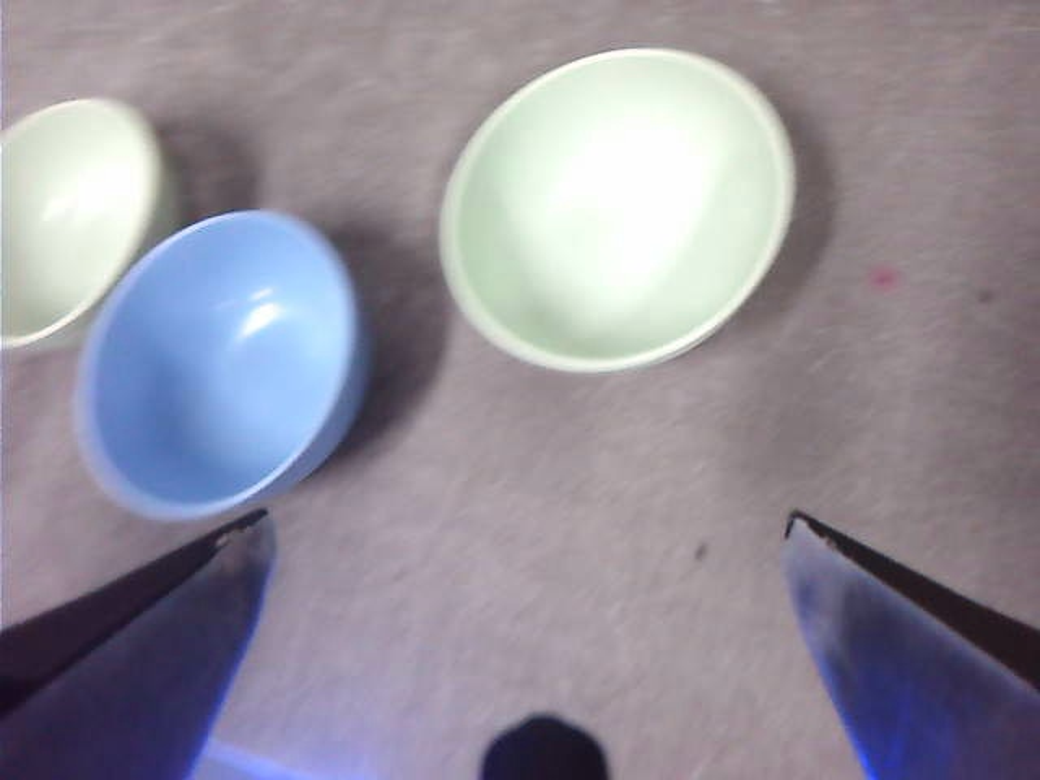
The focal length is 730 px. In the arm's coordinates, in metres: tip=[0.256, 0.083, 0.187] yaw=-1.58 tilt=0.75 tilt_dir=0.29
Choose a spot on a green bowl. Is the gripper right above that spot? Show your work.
Green bowl: pixel (615, 215)
Spot straight below the gripper: (642, 594)
Gap right in the picture ≈ -0.006 m
Gap up in the picture ≈ 0.170 m
Picture right, in the arm's axes = (cos(yaw), sin(yaw)) = (cos(-1.58), sin(-1.58)) = (-0.009, -1.000)
Picture up, in the arm's axes = (-sin(yaw), cos(yaw)) = (1.000, -0.009)
Move = gap right × picture right + gap up × picture up = -0.006 × (-0.009, -1.000) + 0.170 × (1.000, -0.009) = (0.170, 0.004) m
New position = tip + move = (0.256, 0.083) + (0.170, 0.004) = (0.426, 0.087) m
Distance to move = √(0.170² + 0.004²) = 0.170 m
Lined up (within 0.02 m)? 0.170 ≥ 0.02, so no
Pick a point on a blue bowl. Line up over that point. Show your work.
Blue bowl: pixel (225, 364)
Spot straight below the gripper: (642, 594)
Gap right in the picture ≈ -0.214 m
Gap up in the picture ≈ 0.117 m
Picture right, in the arm's axes = (cos(yaw), sin(yaw)) = (cos(-1.58), sin(-1.58)) = (-0.009, -1.000)
Picture up, in the arm's axes = (-sin(yaw), cos(yaw)) = (1.000, -0.009)
Move = gap right × picture right + gap up × picture up = -0.214 × (-0.009, -1.000) + 0.117 × (1.000, -0.009) = (0.119, 0.213) m
New position = tip + move = (0.256, 0.083) + (0.119, 0.213) = (0.375, 0.296) m
Distance to move = √(0.119² + 0.213²) = 0.244 m
Lined up to begin with (within 0.02 m)? 0.244 ≥ 0.02, so no
